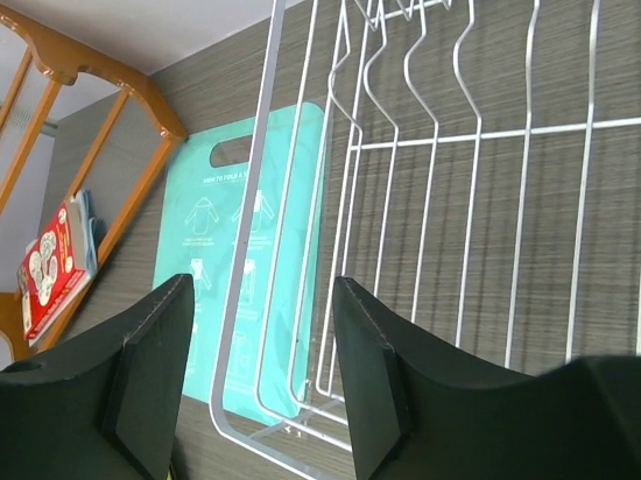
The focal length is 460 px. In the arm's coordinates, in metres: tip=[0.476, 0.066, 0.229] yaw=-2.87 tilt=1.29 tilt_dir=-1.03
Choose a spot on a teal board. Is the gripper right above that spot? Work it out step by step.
Teal board: at (204, 192)
Spot straight below the gripper: (482, 331)
Error right in the image ≈ -0.285 m
Error up in the image ≈ 0.173 m
Image right, in the arm's axes = (cos(yaw), sin(yaw)) = (cos(-2.87), sin(-2.87)) = (-0.963, -0.268)
Image up, in the arm's axes = (-sin(yaw), cos(yaw)) = (0.268, -0.963)
Move = error right * image right + error up * image up = -0.285 * (-0.963, -0.268) + 0.173 * (0.268, -0.963) = (0.321, -0.090) m
New position = tip + move = (0.476, 0.066) + (0.321, -0.090) = (0.797, -0.024) m
Distance to move = sqrt(0.321^2 + (-0.090)^2) = 0.333 m
Lined up (within 0.02 m)? 0.333 >= 0.02, so no
